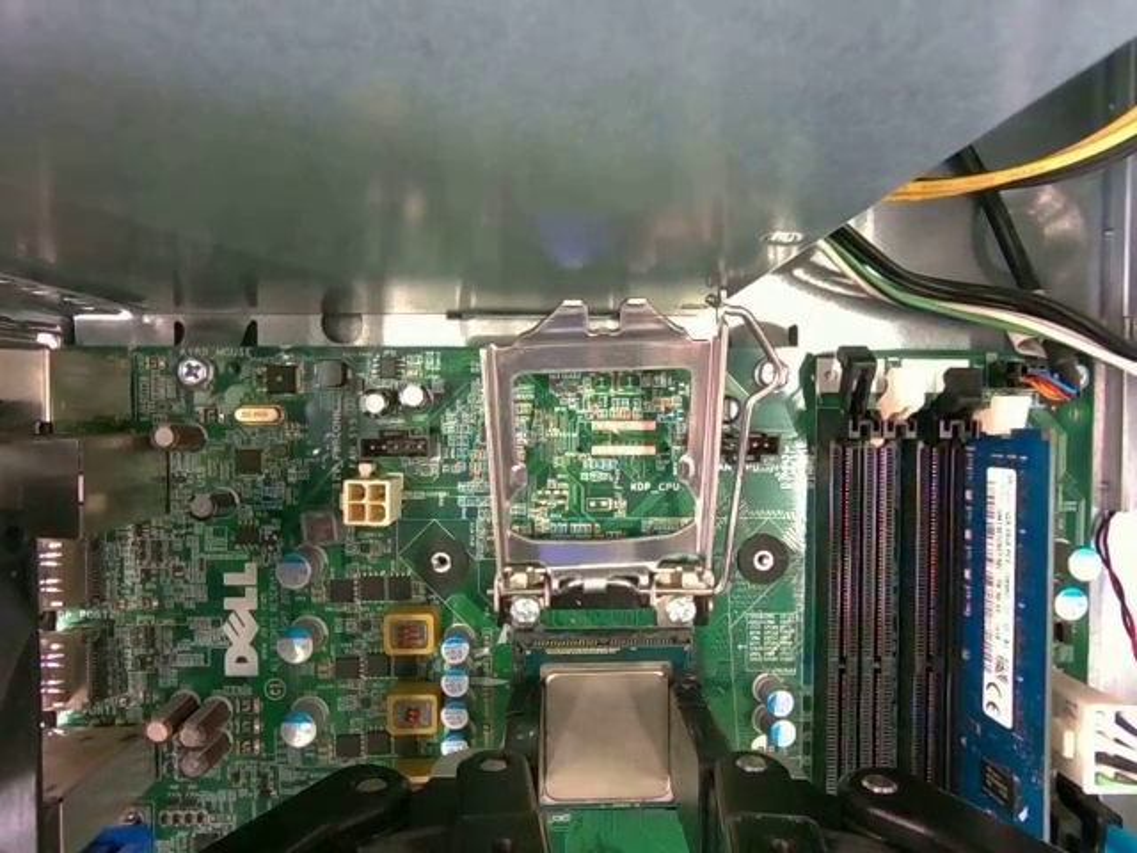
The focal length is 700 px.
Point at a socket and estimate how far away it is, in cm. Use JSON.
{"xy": [604, 644], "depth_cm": 16.0}
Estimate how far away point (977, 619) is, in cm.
15.4
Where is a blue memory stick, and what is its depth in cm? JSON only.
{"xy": [1002, 605], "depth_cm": 14.5}
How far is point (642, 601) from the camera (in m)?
0.162
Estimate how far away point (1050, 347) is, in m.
0.162
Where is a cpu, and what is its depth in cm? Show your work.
Pixel: (606, 734)
Edge pixels: (604, 666), (606, 803)
Apparent size = sqrt((606 - 604)^2 + (803 - 666)^2) = 137 px
Actual size ≈ 3.0 cm
Depth = focal length * actual size / apparent size = 700 * 3.0 / 137 = 15.3 cm
